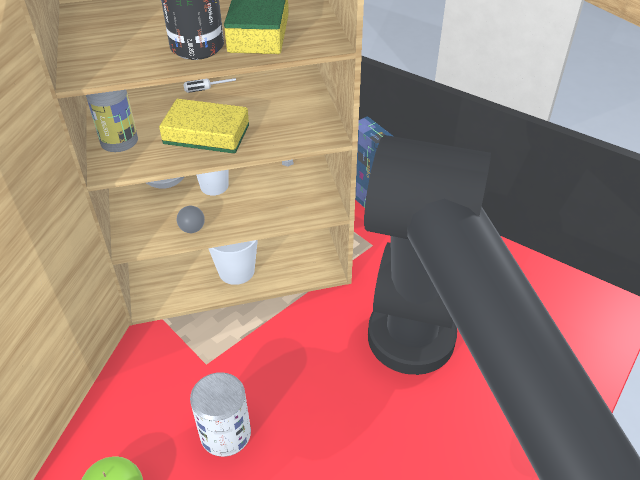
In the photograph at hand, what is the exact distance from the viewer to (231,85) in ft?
3.57

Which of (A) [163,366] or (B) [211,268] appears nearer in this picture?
(A) [163,366]

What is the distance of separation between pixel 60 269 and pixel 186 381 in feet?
0.91

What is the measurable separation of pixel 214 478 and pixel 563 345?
55.3cm

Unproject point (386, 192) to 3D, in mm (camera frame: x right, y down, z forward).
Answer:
(69, -49, 705)

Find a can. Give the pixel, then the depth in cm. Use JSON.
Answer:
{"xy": [221, 413], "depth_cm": 90.2}

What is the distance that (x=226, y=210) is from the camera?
1.10 meters

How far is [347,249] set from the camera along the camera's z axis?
1.14m

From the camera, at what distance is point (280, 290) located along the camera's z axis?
1.18 m

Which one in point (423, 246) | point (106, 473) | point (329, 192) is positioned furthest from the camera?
point (329, 192)

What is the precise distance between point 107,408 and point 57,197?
35.0 centimetres

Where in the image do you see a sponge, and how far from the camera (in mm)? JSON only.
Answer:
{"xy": [204, 125], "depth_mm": 961}

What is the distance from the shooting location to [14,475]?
2.967 ft

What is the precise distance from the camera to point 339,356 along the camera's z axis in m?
1.09

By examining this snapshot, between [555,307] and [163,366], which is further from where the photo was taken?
[555,307]

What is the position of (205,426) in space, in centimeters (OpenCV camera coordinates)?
(-15.4, 25.0, 91.7)

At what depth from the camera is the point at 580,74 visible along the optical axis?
10.414 ft

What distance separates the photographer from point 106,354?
1079 millimetres
